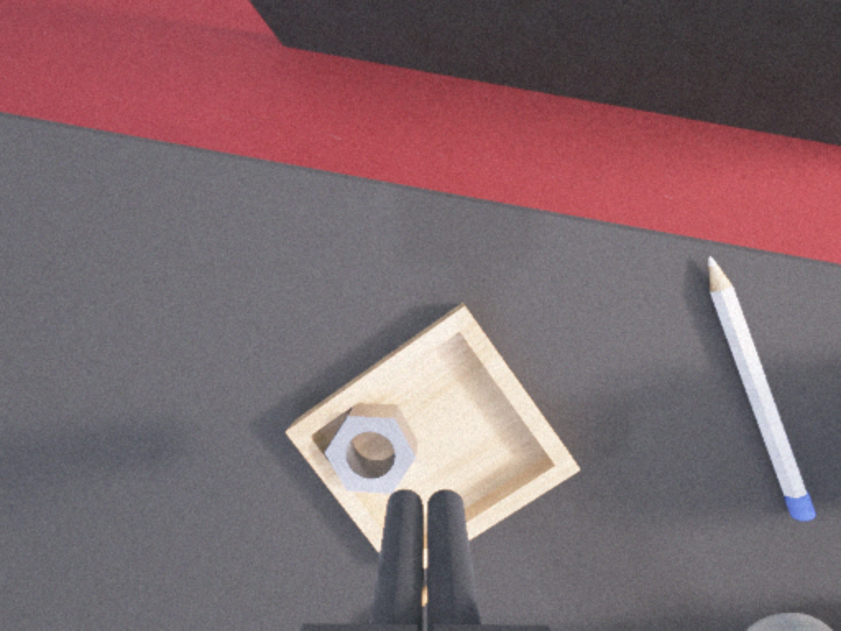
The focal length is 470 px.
What movement along the gripper's own three axes takes its tips to the surface at (608, 314), in inches? Round it. Return JSON. Use signs: + is right and down and forward. -> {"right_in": 3, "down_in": -2, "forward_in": 3}
How far must the arm move sideways so the gripper is aligned with the nut at (367, 469), in inches? Round it. Return JSON. Positive means right. -> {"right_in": -1}
Is the gripper lined up with the surface at (301, 260) to within 2 inches? Return JSON. -> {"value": false}
What's the distance from my viewpoint to the nut at (367, 469), in inches? Round it. Return JSON. -> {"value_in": 8}
For alignment with the pencil at (759, 395), what lateral step should the arm take, in inches? Round it. Return JSON. Positive means right. -> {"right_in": 5}
What is the remaining forward travel for the fingers to reach the pencil at (759, 395), in inches? Round it. Return JSON. -> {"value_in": 3}
